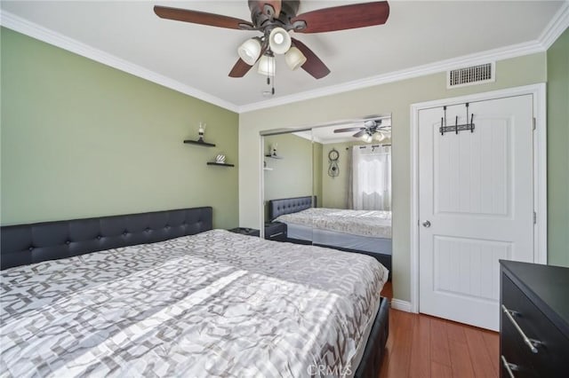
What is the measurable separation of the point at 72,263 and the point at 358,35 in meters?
2.79

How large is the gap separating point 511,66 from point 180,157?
3.44 meters

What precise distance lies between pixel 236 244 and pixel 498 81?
2.85 meters

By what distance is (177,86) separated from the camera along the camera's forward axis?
8.92 ft

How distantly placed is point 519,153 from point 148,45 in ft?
11.1

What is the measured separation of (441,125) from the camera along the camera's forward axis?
231 cm

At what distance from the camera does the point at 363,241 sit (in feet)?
9.21

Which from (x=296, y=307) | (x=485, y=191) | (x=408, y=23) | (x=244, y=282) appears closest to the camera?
(x=296, y=307)

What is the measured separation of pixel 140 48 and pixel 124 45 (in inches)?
4.8

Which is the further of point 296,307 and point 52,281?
point 52,281

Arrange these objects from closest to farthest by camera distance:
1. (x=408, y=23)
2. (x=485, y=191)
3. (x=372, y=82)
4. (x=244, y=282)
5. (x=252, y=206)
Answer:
(x=244, y=282) < (x=408, y=23) < (x=485, y=191) < (x=372, y=82) < (x=252, y=206)

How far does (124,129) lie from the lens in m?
2.28

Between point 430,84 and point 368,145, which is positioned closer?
point 430,84

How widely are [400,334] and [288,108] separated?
2865mm

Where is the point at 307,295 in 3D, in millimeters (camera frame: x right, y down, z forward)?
(116, 545, 1179)

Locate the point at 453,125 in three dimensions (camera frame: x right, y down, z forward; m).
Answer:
(1.67, -0.63, 2.26)

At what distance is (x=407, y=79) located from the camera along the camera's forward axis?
2.45m

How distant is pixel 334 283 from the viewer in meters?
1.34

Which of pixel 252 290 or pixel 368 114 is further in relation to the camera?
pixel 368 114

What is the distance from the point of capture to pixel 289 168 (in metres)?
3.37

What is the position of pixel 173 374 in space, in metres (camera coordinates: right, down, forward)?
(-0.33, 0.56, 0.69)

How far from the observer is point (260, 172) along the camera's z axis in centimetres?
345

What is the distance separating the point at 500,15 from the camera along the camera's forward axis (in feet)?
5.39
